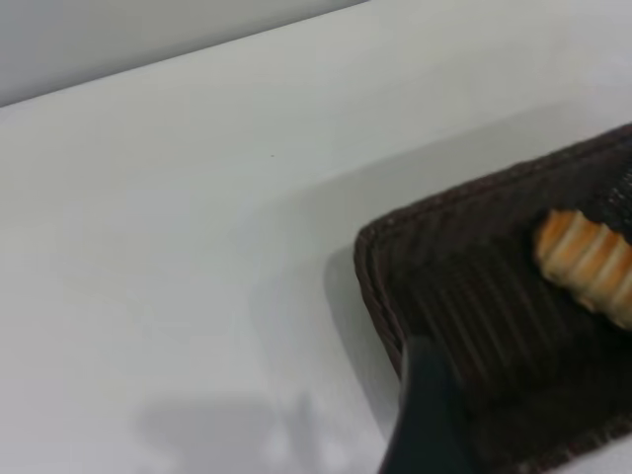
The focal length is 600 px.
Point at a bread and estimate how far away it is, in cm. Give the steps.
Pixel: (588, 267)
Edge pixels: (573, 297), (613, 231)
Apparent size = √((613 − 573)² + (297 − 231)²) = 77 px
Actual size ≈ 6.2 cm
Distance from the camera = focal length × actual size ÷ apparent size = 600 × 6.2 ÷ 77 = 48.3 cm
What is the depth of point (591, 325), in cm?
50.6
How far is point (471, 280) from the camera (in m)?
0.510
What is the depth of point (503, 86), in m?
0.596
